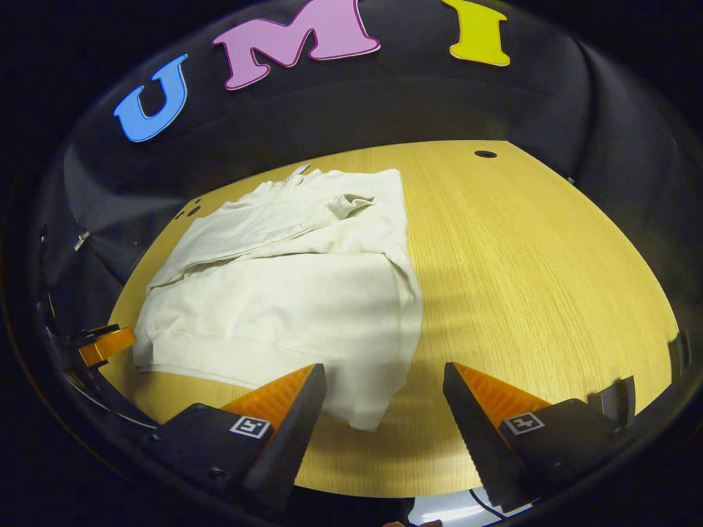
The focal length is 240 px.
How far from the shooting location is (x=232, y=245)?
360 mm

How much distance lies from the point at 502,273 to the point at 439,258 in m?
0.074

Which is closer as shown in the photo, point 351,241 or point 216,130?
point 351,241

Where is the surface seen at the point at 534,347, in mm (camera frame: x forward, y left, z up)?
(147, -158, -84)

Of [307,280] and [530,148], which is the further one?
[530,148]

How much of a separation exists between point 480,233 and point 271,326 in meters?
0.274

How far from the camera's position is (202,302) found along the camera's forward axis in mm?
270

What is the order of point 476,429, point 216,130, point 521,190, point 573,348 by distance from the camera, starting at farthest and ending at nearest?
point 216,130 > point 521,190 > point 573,348 > point 476,429

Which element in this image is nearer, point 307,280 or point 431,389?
point 431,389

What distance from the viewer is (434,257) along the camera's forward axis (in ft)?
0.835

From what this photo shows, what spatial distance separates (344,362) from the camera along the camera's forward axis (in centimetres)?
18.1

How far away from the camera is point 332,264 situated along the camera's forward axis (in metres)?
0.265

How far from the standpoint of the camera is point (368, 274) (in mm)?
241

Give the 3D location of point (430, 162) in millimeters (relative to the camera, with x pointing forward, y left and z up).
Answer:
(456, -169, 258)

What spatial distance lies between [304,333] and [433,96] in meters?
0.629

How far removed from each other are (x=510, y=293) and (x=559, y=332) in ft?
0.232

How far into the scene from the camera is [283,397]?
100mm

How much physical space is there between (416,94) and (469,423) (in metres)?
0.661

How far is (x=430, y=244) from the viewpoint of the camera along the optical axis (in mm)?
271

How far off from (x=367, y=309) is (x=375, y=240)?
103mm

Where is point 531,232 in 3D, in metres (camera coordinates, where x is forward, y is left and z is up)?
(0.242, -0.235, 0.049)

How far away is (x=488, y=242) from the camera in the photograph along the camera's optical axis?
249mm

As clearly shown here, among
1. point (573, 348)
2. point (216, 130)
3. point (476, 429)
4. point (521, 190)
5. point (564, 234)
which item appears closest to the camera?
point (476, 429)
